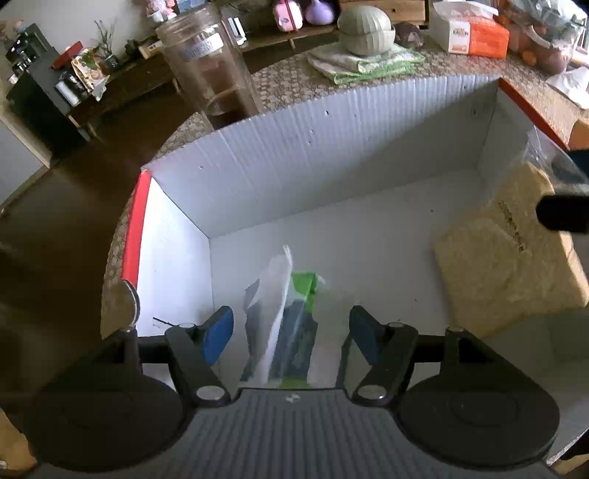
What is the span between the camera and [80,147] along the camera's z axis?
1710 millimetres

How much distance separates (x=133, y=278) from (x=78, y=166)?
2183mm

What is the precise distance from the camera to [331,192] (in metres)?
0.23

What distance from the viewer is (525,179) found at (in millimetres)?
115

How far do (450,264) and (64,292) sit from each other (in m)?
1.60

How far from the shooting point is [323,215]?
0.24 meters

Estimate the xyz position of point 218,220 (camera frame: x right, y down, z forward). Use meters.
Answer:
(-0.064, -0.022, 0.236)

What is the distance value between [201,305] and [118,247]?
6.98 inches

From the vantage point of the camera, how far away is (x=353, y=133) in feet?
0.58

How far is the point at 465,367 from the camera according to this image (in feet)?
0.20

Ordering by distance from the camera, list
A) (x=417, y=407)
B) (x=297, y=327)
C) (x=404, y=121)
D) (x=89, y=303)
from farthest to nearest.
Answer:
(x=89, y=303), (x=404, y=121), (x=297, y=327), (x=417, y=407)

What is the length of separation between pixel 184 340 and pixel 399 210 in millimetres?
197

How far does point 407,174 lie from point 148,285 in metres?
0.22

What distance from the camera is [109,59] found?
1.31 m

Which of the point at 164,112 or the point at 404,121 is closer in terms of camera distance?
the point at 404,121

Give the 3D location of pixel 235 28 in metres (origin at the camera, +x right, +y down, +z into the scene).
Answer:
(-0.340, -1.303, 1.254)

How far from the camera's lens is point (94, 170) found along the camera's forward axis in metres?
1.44

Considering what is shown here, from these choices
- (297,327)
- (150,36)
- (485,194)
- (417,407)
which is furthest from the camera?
(150,36)

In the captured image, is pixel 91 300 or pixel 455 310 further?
pixel 91 300

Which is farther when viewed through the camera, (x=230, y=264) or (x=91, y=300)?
(x=91, y=300)

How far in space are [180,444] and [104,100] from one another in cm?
214.2

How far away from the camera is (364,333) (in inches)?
4.37

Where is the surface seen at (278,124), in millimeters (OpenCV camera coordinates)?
(-9, -77, 166)
